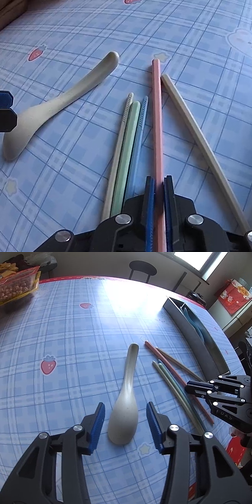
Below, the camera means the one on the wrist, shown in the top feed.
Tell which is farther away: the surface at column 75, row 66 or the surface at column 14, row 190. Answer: The surface at column 75, row 66 sits farther back.
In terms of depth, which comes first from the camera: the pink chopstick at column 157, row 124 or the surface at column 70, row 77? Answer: It looks like the pink chopstick at column 157, row 124 is nearer.
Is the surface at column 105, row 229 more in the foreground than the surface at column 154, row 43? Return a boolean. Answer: True
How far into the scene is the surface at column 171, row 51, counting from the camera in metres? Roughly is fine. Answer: 0.18 m.
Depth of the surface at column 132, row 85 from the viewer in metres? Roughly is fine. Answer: Maybe 0.17 m.
